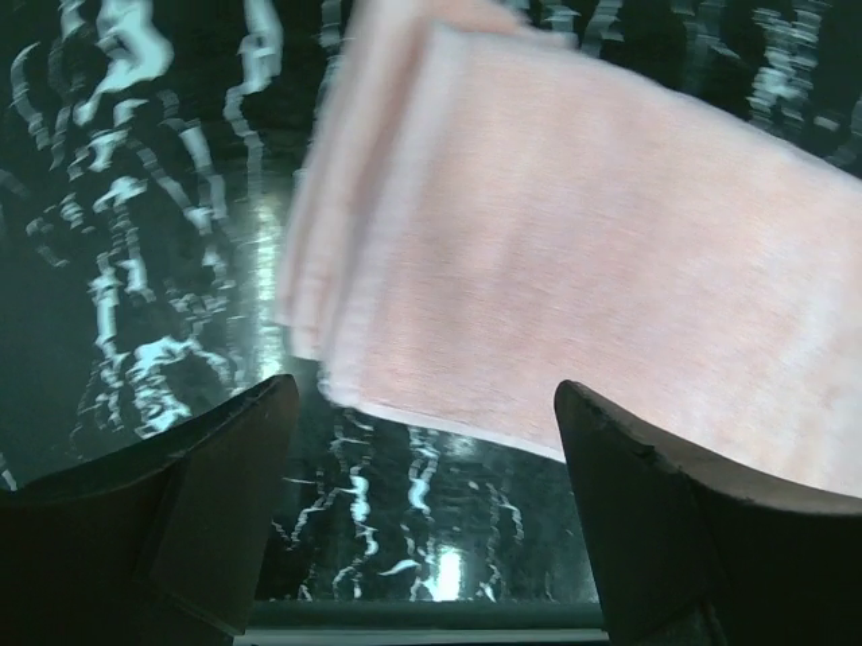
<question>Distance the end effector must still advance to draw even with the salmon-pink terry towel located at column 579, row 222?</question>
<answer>around 108 millimetres</answer>
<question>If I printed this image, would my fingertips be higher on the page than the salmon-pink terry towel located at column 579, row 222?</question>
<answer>no</answer>
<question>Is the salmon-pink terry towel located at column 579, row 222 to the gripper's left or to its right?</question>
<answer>right</answer>
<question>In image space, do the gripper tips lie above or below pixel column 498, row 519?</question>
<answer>above</answer>
